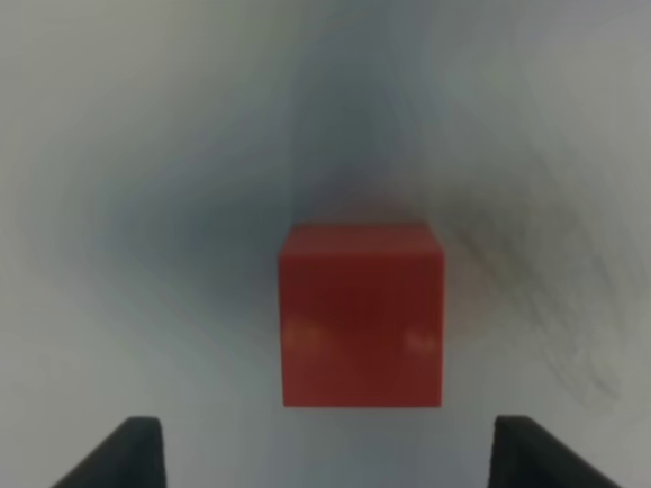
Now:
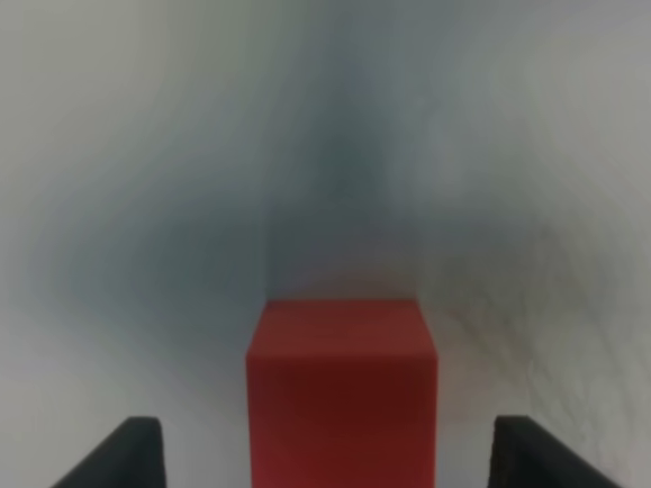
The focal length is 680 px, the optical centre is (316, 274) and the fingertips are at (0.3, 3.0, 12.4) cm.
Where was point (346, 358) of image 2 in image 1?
[365, 256]
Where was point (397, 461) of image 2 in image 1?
[409, 351]
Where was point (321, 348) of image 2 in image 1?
[342, 250]
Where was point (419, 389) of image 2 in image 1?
[428, 284]
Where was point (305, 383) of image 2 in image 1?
[329, 280]
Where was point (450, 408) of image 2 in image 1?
[456, 324]
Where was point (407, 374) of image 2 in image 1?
[417, 272]
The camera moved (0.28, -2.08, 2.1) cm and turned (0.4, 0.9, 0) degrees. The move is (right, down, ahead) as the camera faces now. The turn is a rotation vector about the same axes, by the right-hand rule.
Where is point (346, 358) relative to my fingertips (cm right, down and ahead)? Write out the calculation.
In image 1: (365, 256)
Lens distortion: small
Corrected for the turn = (365, 256) rotated by (-0.4, -0.9, 0) degrees = (354, 261)
Shift in y = 261 - 358 = -97 px
Pixels from centre = 261 - 274 = -13 px
Depth = (focal length * move down - pixels from centre * move ahead) / shift = (680 * (-2.08) - (-13) * 2.1) / (-97) = (-1414.4 - (-27.3)) / (-97) = -1387.1 / (-97) = 14.3 cm
Right of the camera = (x - centre x) * depth / focal length = (346 - 316) * 14.3 / 680 = 0.6 cm
Down from the camera = (y - centre y) * depth / focal length = (358 - 274) * 14.3 / 680 = 1.8 cm
From the fingertips = (right, down, depth) - fingertips = (0.6, 1.8, 14.3) - (0.3, 3.0, 12.4) = (0.3, -1.2, 1.9) cm
Between the fingers? no
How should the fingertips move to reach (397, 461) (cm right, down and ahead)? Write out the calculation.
In image 1: (409, 351)
Lens distortion: small
Corrected for the turn = (409, 351) rotated by (-0.4, -0.9, 0) degrees = (398, 356)
Shift in y = 356 - 461 = -105 px
Pixels from centre = 356 - 274 = 82 px
Depth = (focal length * move down - pixels from centre * move ahead) / shift = (680 * (-2.08) - 82 * 2.1) / (-105) = (-1414.4 - 172.2) / (-105) = -1586.6 / (-105) = 15.1 cm
Right of the camera = (x - centre x) * depth / focal length = (397 - 316) * 15.1 / 680 = 1.8 cm
Down from the camera = (y - centre y) * depth / focal length = (461 - 274) * 15.1 / 680 = 4.2 cm
From the fingertips = (right, down, depth) - fingertips = (1.8, 4.2, 15.1) - (0.3, 3.0, 12.4) = (1.5, 1.2, 2.7) cm
Between the fingers? no
